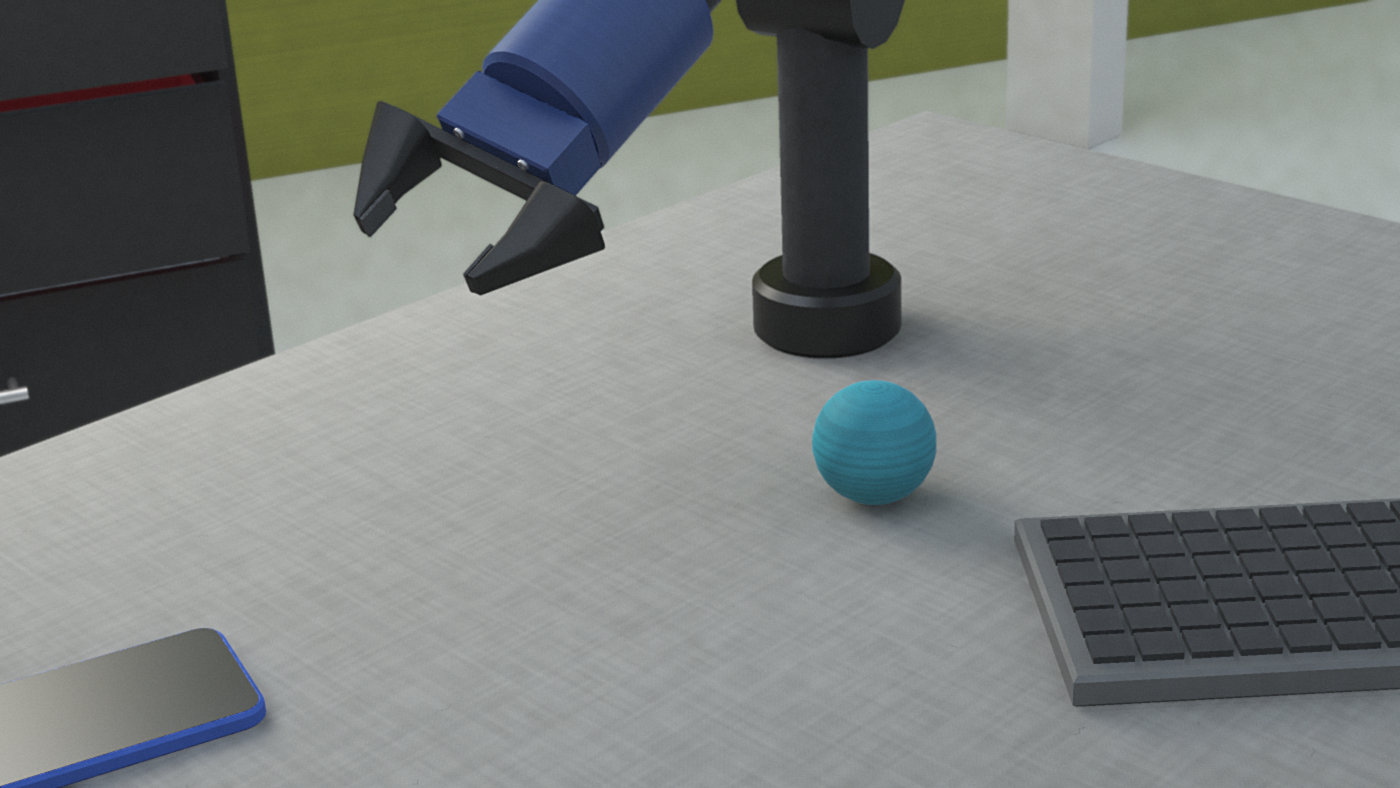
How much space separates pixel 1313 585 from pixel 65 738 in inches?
19.46

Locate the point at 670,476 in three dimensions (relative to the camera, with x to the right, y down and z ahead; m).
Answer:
(-0.014, 0.039, 0.984)

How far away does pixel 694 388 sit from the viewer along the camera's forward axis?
1.073 metres

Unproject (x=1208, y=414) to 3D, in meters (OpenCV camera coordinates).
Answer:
(0.250, 0.010, 1.020)

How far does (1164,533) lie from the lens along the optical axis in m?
0.882

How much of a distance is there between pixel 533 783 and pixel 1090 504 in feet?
1.022

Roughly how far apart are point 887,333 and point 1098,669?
1.133 ft

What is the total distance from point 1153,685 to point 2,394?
48.54 inches

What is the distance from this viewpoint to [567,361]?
3.644ft

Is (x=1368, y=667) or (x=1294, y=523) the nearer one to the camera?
(x=1368, y=667)

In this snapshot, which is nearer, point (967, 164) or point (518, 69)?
point (518, 69)

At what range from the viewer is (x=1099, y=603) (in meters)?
0.831

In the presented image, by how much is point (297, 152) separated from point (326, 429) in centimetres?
263.6

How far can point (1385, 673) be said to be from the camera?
79.1cm

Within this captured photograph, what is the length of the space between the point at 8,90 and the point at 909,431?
3.262ft

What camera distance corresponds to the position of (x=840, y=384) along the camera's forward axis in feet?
3.510

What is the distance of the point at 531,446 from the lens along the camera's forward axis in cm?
101.9

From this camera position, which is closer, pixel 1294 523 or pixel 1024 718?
pixel 1024 718

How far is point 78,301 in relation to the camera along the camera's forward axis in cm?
178.1

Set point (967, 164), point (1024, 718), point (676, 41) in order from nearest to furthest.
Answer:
point (1024, 718) → point (676, 41) → point (967, 164)

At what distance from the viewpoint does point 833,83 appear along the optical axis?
3.446 ft

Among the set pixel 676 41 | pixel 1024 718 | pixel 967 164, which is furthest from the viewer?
pixel 967 164

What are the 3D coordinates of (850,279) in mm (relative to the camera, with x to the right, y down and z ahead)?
(80, -61, 1098)
